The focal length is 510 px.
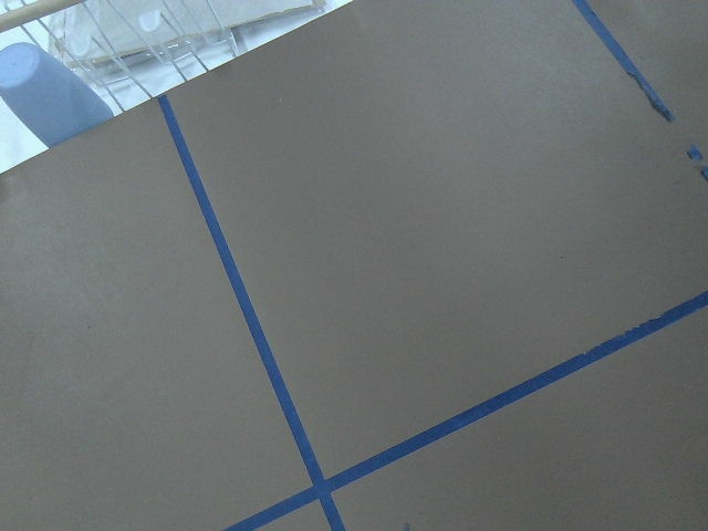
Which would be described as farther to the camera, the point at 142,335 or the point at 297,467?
the point at 142,335

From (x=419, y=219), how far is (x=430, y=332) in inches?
3.91

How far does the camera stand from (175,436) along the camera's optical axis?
0.429m

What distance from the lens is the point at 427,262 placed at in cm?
44.1

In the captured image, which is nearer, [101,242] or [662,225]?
[662,225]

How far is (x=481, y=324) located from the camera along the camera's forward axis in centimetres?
42.3

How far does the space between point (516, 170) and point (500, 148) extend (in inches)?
0.99

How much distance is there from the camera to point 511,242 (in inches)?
17.19

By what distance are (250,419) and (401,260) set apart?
18.3 cm

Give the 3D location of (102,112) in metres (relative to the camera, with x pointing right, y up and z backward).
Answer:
(-0.267, 0.166, -0.544)

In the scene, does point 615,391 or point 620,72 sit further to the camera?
point 620,72

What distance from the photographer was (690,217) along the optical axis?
0.424m

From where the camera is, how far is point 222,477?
16.39 inches

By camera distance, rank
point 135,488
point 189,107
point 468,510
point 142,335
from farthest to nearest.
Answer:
point 189,107, point 142,335, point 135,488, point 468,510

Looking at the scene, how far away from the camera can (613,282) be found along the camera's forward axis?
16.47 inches

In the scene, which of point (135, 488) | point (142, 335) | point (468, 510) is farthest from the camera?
point (142, 335)

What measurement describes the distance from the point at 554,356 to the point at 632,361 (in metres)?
0.058

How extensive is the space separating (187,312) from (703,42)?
1.713 ft

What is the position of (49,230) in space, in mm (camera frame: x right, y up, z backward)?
(-292, 36, -491)

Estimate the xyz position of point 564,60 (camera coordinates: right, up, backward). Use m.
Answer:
(0.193, 0.191, -0.472)

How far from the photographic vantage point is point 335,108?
488mm

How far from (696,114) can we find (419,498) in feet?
1.313

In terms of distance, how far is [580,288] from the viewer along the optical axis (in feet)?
1.380
